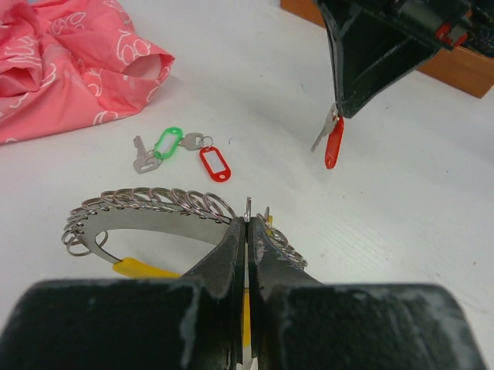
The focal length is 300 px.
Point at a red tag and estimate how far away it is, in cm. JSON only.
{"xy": [218, 169], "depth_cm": 31.2}
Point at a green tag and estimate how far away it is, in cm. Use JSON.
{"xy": [168, 142], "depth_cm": 32.9}
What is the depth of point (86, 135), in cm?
33.2
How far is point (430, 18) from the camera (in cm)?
15.6
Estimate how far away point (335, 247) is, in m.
0.272
